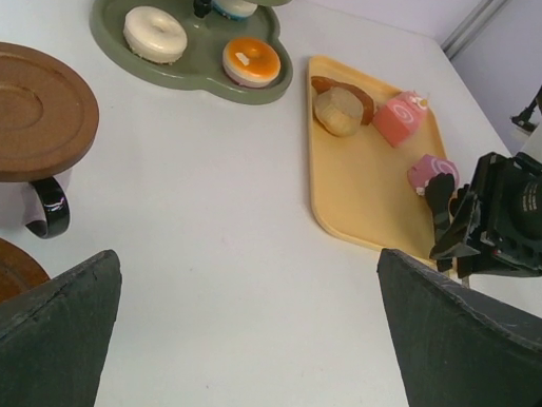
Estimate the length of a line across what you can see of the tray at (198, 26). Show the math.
Real span ≈ 24.3 cm
Endpoints: (94, 4), (281, 45)
Span in pixels = √((281 - 94)² + (45 - 4)²) = 191 px
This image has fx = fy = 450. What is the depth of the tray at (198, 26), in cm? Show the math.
Distance from the camera = focal length × real span / span in pixels = 450 × 24.3 / 191 = 57.3 cm
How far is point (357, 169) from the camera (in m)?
0.559
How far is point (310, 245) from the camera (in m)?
0.458
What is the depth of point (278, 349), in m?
0.378
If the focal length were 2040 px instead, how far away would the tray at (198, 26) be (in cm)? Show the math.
Distance from the camera = focal length × real span / span in pixels = 2040 × 24.3 / 191 = 259.5 cm
